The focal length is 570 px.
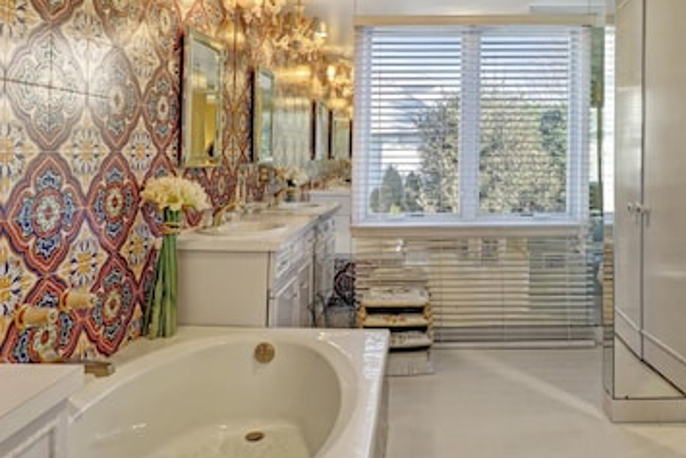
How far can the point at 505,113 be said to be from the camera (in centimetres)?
366

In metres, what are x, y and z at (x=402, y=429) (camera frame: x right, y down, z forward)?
(0.30, 0.92, 2.74)

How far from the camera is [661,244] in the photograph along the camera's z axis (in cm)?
271

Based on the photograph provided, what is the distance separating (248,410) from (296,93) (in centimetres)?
243

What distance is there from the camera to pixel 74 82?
6.71ft

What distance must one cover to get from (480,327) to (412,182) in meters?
1.07

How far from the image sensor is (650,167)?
9.00ft

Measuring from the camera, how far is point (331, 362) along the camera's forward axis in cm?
228

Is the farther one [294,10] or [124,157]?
[294,10]

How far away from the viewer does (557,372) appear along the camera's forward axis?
3.30 m

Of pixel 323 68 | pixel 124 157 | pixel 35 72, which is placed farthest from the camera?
pixel 323 68

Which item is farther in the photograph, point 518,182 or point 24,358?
point 518,182

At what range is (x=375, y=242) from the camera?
148 inches

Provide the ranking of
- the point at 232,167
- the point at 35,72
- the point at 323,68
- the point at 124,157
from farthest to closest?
the point at 323,68 > the point at 232,167 > the point at 124,157 > the point at 35,72

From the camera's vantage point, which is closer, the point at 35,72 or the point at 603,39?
the point at 35,72

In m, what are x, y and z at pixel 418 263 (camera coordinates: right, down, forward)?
(0.51, 0.22, 3.76)

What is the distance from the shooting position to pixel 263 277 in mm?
2684

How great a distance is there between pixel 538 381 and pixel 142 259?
217cm

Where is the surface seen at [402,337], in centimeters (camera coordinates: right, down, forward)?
(37, 63, 343)

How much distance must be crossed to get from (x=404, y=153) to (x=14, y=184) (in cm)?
242

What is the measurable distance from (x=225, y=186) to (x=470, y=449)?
1.92 m

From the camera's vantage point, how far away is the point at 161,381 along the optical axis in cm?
233

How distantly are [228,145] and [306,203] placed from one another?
1000mm
